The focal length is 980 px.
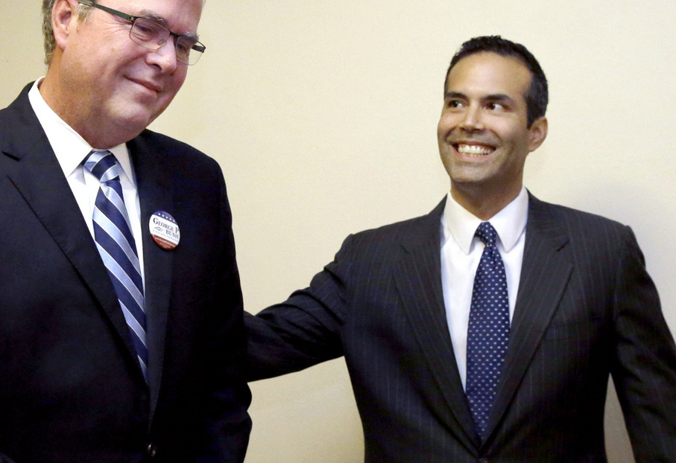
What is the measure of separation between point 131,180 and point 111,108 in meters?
0.15

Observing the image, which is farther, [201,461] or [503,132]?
[503,132]

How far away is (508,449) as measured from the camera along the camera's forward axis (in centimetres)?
196

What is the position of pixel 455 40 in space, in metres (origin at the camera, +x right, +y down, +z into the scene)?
(0.34, -0.55, 2.88)

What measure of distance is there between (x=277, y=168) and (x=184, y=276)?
4.69ft

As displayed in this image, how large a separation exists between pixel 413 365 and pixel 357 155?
1028mm

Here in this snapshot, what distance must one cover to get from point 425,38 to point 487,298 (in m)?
1.08

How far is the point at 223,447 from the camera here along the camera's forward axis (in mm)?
1708

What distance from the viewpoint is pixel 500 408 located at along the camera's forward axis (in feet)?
6.46

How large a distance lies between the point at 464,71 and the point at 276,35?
0.90 metres

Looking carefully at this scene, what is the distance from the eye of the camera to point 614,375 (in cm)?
213

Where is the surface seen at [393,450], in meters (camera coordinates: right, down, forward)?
(0.12, 0.47, 2.06)

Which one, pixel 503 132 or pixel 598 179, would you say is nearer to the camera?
pixel 503 132

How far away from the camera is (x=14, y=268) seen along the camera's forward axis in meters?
1.44

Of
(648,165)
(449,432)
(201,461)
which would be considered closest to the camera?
(201,461)

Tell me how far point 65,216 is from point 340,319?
0.92 metres

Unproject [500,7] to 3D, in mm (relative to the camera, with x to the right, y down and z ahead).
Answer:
(460, -632, 2844)

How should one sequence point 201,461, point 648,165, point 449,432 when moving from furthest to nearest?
point 648,165
point 449,432
point 201,461

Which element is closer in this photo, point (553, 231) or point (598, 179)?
point (553, 231)

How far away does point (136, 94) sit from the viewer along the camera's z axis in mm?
1571

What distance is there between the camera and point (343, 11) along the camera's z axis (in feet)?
9.85

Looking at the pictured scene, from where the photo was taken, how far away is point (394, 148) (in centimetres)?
293

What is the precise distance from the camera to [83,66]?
155 centimetres
